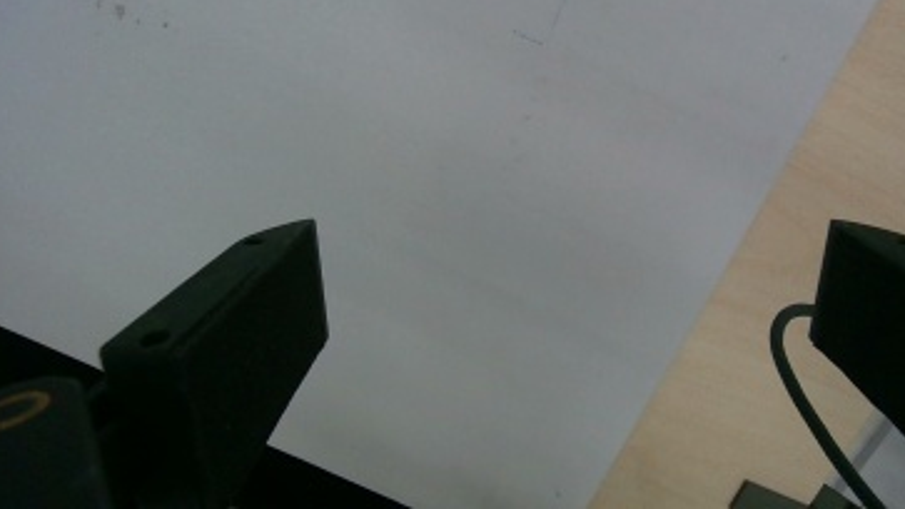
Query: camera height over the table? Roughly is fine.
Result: 0.30 m
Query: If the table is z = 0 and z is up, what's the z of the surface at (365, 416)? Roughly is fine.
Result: 0.02 m
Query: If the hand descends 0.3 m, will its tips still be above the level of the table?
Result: no
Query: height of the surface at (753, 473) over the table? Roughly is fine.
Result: 0.00 m
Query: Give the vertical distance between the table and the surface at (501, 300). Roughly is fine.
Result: 0.02 m
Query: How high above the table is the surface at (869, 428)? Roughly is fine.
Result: 0.00 m
